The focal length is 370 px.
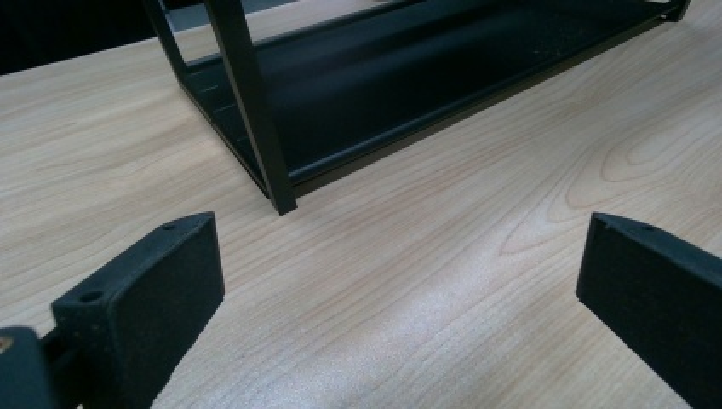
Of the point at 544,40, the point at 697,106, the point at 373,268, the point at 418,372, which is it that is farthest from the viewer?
the point at 544,40

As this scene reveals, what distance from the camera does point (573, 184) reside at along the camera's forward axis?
0.16 m

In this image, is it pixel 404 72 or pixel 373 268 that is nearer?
pixel 373 268

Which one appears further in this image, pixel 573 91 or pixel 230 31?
pixel 573 91

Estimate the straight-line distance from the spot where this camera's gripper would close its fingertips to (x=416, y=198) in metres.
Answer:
0.05

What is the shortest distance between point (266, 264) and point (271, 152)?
4.2cm

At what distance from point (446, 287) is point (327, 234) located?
5.1cm

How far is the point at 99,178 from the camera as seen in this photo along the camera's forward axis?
19.1cm

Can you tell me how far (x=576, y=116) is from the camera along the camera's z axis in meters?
0.20

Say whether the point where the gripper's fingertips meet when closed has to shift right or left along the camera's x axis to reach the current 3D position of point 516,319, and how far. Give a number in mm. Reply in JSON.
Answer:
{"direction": "right", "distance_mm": 39}

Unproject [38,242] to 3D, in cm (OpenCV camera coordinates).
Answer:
(-13.9, 1.6, 15.8)

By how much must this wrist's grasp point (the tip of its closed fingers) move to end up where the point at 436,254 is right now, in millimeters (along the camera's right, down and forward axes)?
(18, 11, 24)

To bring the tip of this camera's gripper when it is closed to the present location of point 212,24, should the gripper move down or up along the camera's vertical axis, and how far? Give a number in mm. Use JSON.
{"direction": "up", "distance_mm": 60}

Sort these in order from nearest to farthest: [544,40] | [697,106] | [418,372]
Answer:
[418,372] < [697,106] < [544,40]

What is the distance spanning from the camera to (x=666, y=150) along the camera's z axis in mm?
173

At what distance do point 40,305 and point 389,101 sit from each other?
179 mm

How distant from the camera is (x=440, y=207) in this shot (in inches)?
6.14

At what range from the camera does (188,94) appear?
0.831ft

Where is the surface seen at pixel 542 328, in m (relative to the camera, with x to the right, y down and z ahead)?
(0.056, 0.038, 0.113)

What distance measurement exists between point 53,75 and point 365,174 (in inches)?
12.22

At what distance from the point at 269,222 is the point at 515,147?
0.405ft

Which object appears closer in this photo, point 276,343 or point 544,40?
point 276,343

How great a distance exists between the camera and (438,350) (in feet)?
0.36

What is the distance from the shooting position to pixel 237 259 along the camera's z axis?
142mm

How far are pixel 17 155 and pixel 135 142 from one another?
0.07 meters

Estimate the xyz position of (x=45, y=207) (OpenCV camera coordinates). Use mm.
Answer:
(-152, 1, 176)

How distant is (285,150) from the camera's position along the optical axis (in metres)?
0.18
